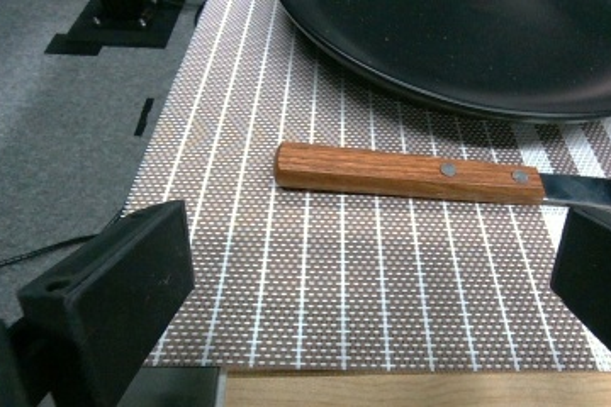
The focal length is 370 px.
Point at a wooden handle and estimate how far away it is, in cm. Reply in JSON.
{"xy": [314, 167], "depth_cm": 12.7}
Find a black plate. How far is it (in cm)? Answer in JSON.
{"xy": [518, 60], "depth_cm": 18.1}
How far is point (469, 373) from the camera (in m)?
0.105
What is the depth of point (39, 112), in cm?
98.7
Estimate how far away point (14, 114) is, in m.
0.977
